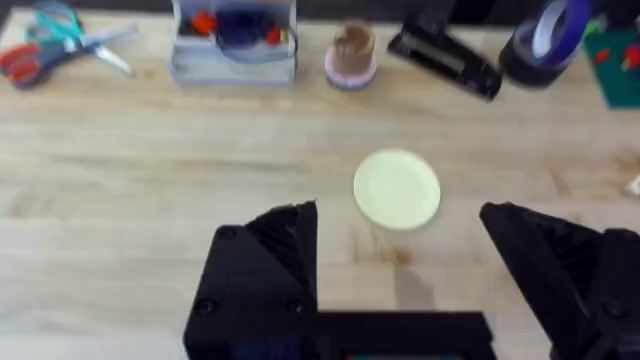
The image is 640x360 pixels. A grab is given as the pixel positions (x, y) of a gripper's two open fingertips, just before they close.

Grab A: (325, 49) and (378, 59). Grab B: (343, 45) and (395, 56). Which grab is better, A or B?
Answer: A

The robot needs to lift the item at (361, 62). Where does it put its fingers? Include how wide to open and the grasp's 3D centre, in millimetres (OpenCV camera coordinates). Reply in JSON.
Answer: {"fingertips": [[326, 47], [379, 55]], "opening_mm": 77, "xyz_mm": [52, -192, 529]}

